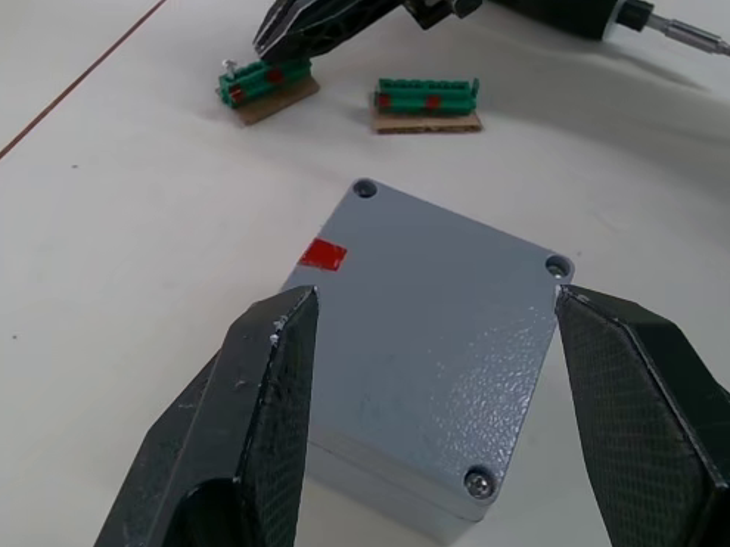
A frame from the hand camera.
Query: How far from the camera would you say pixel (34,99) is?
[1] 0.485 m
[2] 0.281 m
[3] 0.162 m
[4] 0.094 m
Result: [2]
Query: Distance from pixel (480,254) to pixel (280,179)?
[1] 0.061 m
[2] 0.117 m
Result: [2]
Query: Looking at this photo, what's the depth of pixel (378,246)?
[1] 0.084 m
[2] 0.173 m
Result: [2]
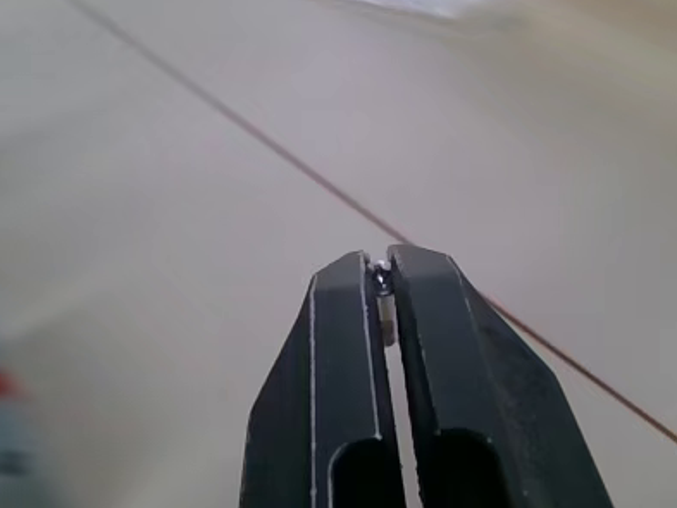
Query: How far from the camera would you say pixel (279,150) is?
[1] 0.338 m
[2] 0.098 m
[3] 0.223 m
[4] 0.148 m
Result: [1]
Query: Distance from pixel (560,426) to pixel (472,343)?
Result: 0.012 m
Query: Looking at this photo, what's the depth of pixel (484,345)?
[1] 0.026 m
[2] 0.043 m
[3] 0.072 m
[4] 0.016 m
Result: [3]
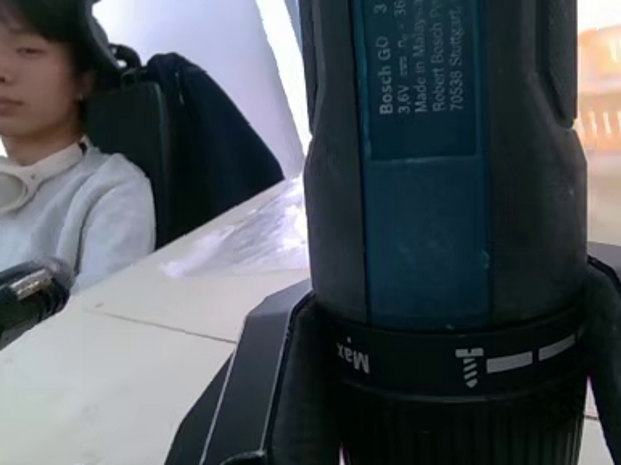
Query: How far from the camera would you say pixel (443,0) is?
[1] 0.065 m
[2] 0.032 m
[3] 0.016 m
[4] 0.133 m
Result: [1]
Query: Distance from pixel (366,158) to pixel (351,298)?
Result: 0.018 m
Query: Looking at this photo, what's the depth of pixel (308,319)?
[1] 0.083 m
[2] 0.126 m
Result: [1]
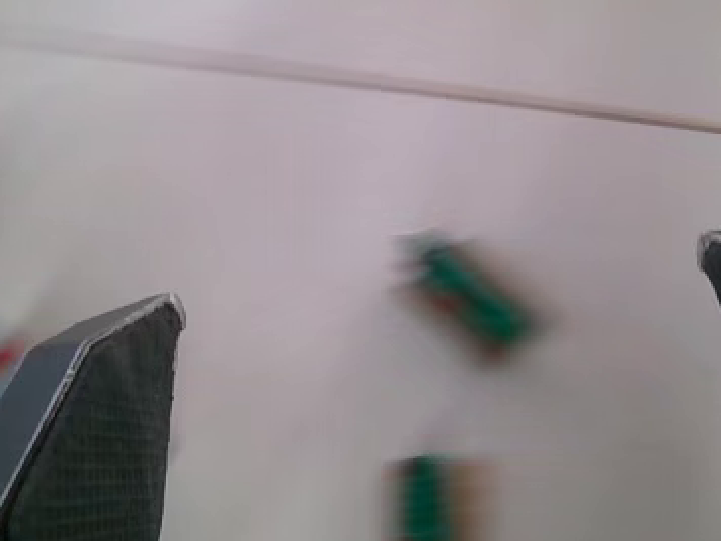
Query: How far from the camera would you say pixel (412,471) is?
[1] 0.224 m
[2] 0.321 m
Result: [1]
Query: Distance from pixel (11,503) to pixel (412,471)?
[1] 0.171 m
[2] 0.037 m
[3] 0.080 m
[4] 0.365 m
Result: [1]
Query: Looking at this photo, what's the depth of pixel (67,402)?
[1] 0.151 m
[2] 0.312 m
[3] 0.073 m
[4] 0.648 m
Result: [3]
